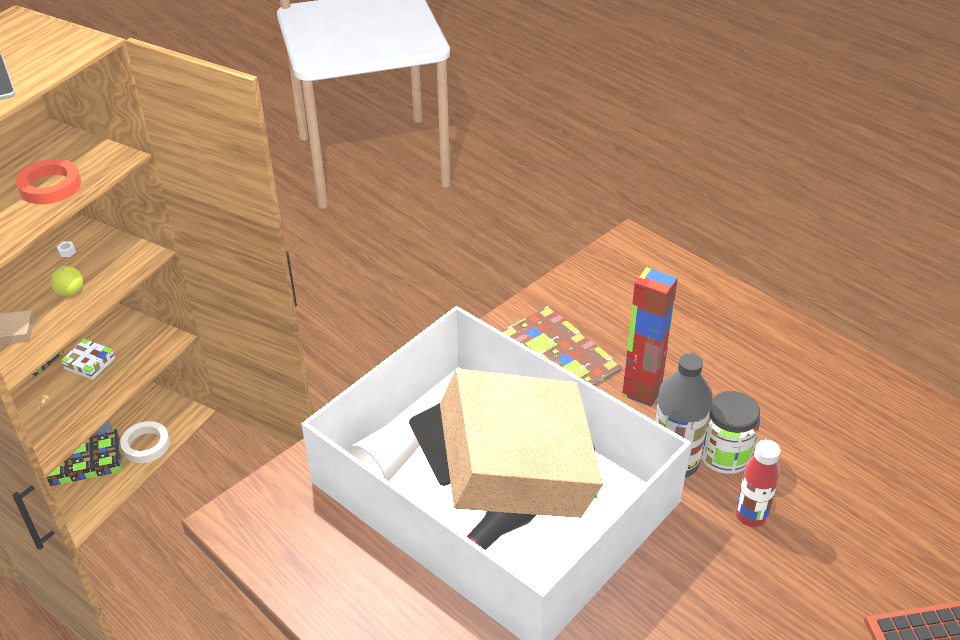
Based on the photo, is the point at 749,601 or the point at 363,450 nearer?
the point at 749,601

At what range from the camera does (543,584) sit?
139.0 cm

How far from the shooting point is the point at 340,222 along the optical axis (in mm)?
3270

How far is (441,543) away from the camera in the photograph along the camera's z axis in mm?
1344

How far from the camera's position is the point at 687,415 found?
1.43 metres

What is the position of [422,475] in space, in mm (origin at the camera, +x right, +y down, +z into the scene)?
(-79, 213, 1521)

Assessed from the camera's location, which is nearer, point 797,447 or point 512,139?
point 797,447

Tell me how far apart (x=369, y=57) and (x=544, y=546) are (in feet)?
6.44

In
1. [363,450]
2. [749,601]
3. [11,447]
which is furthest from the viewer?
[11,447]

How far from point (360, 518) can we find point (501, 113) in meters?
2.44

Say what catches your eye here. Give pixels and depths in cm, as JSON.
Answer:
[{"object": "cup", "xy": [387, 448], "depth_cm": 147.6}, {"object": "bottle", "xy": [686, 406], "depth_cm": 142.4}]

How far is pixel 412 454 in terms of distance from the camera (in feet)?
5.08

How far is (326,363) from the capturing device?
2836mm

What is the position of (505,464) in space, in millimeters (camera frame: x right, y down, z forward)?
(30, 171, 1313)

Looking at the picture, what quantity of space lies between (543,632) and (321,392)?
1.55 meters

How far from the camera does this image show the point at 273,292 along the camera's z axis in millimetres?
2287

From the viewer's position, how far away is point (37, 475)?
1787 millimetres

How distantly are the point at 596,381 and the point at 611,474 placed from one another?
0.18 metres
